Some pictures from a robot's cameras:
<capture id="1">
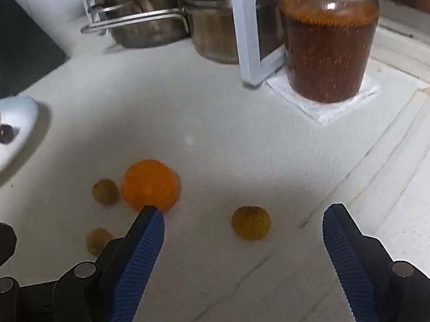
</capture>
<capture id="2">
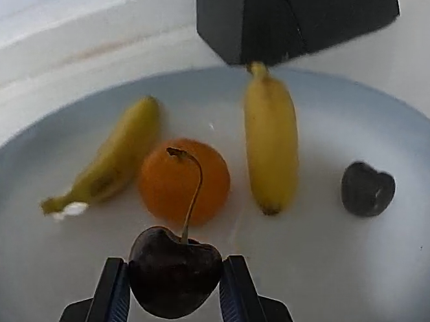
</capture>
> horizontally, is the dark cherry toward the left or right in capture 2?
right
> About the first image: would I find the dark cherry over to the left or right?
left
